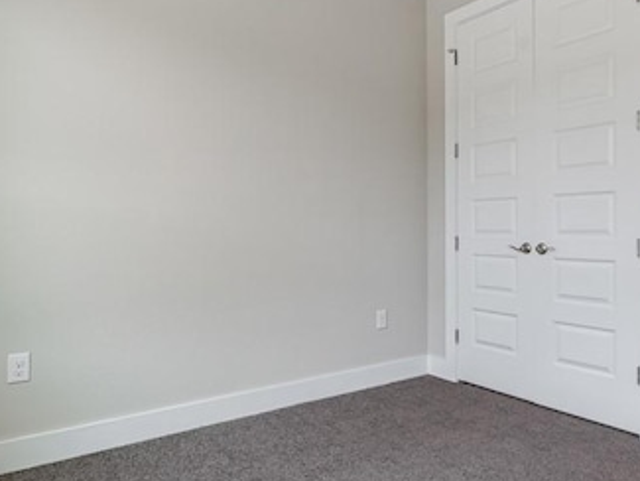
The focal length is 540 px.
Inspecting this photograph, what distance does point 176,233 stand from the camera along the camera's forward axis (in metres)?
2.86

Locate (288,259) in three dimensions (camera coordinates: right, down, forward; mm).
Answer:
(-169, 110, 3221)

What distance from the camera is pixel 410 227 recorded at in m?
3.73

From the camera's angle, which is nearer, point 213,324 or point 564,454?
point 564,454

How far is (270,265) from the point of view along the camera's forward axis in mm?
3158

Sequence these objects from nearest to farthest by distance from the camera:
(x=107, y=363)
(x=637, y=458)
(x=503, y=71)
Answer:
(x=637, y=458) < (x=107, y=363) < (x=503, y=71)

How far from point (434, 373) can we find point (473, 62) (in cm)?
215

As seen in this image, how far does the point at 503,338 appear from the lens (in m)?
3.28

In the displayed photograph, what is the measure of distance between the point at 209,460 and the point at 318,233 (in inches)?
55.3

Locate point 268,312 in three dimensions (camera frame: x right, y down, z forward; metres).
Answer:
(-0.28, 0.41, 3.15)

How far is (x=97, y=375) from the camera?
2676 mm

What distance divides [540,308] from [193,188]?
6.80 feet

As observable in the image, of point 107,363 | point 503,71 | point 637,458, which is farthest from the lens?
point 503,71

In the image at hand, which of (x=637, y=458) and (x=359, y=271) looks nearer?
(x=637, y=458)

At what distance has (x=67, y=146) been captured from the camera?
259 centimetres

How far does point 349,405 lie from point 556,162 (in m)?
1.85

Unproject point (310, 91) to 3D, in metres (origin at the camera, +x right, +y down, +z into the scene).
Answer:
(-0.04, -0.90, 3.28)

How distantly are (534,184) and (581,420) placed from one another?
1351mm

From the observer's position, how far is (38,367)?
2552mm

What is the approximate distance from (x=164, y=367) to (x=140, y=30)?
5.49ft

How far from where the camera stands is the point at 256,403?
3.08m

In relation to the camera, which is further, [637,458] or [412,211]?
[412,211]

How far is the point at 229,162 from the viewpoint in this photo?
3007 millimetres
